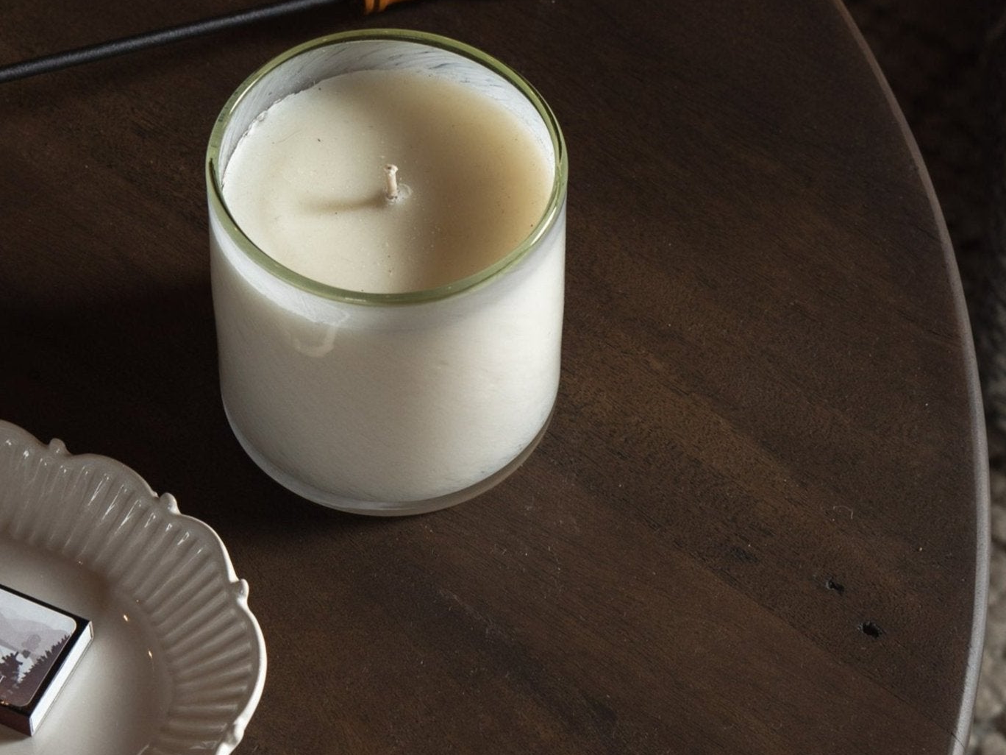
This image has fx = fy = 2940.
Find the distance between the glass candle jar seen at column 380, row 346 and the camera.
Maybe 74.9 centimeters.
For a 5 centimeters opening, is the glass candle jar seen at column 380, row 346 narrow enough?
No.
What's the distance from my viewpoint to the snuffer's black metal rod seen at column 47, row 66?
The snuffer's black metal rod seen at column 47, row 66 sits about 88.8 centimeters away.
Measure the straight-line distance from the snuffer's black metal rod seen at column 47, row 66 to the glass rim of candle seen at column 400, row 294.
I'd say 19.6 centimeters.
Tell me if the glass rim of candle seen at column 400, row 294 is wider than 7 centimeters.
Yes.
